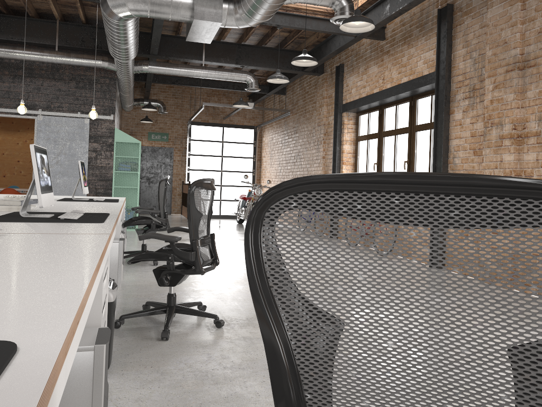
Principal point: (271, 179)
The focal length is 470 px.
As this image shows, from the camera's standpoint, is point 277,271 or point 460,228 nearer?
point 460,228

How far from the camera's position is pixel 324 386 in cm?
78

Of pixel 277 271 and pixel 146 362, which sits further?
pixel 146 362

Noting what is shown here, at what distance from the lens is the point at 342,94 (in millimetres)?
9540

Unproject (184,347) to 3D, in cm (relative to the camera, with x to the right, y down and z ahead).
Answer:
(-55, 107, 299)

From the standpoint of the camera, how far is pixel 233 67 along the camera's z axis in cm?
1292

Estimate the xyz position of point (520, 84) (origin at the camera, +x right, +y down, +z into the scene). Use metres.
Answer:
(2.73, -1.04, 5.13)

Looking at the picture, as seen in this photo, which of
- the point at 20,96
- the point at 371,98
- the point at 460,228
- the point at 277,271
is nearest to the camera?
the point at 460,228

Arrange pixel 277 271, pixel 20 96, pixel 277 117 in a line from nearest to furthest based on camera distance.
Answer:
pixel 277 271 < pixel 20 96 < pixel 277 117

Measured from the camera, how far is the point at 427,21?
684 centimetres

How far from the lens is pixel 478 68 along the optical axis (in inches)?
228

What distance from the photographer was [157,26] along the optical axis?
25.2ft

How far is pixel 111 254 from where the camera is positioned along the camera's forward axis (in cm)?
456

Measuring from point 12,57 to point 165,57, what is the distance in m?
2.75

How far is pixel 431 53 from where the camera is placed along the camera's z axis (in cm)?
672

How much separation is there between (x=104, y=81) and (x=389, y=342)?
26.7ft

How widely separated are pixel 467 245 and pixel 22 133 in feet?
49.1

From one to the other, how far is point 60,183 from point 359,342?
9.49 meters

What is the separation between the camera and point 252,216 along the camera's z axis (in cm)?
81

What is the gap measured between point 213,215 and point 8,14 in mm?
8232

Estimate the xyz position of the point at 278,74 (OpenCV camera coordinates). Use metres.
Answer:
(0.11, -1.65, 7.36)

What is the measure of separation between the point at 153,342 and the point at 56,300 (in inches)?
84.3

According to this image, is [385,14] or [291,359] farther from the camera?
[385,14]
